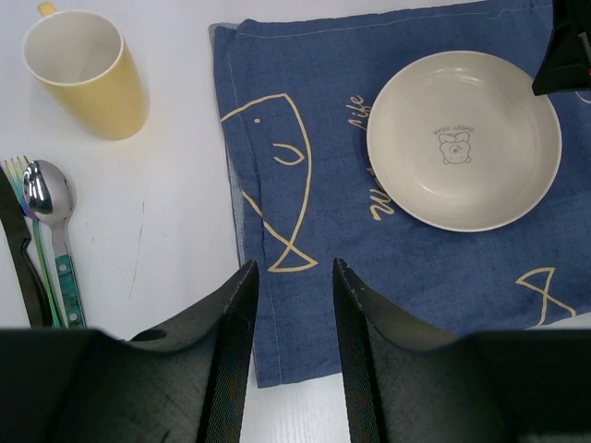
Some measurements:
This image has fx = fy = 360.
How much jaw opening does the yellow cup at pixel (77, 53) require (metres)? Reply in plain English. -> The real-world width of the yellow cup at pixel (77, 53) is close to 0.078m.
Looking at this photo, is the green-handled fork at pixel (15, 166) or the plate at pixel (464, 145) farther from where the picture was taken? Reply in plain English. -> Of the green-handled fork at pixel (15, 166) and the plate at pixel (464, 145), the one sitting further away is the plate.
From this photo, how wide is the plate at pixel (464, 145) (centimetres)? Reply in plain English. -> The width of the plate at pixel (464, 145) is 21.1cm.
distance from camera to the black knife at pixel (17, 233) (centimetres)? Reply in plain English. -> Relative to the camera, the black knife at pixel (17, 233) sits at a depth of 33.7cm.
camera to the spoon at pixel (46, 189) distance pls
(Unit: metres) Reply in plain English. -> The spoon at pixel (46, 189) appears at a camera distance of 0.332m.
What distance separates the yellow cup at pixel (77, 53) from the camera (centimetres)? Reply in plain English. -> The distance between the lens and the yellow cup at pixel (77, 53) is 33.2cm.
